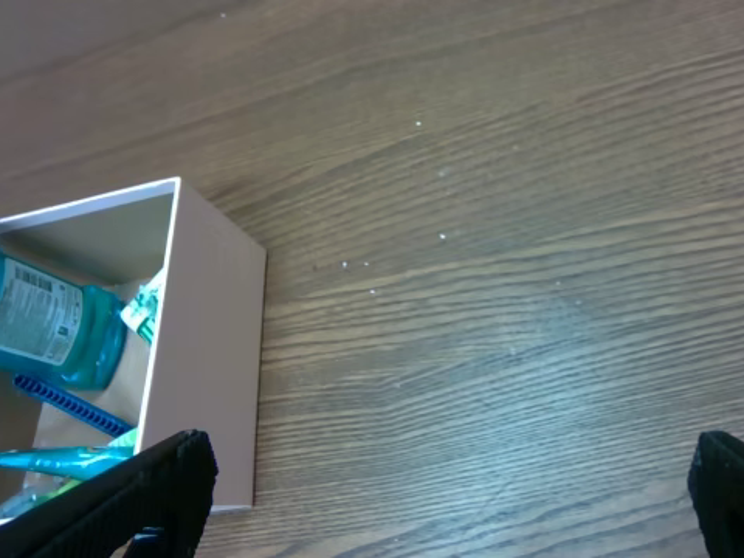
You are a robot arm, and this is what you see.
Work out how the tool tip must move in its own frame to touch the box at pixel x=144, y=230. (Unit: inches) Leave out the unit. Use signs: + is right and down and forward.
[-8.2, 1.7, 9.9]
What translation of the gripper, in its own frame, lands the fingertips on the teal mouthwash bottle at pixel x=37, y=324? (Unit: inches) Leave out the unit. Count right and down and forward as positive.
[-10.5, 3.6, 8.2]
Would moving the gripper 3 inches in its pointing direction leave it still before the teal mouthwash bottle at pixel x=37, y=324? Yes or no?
yes
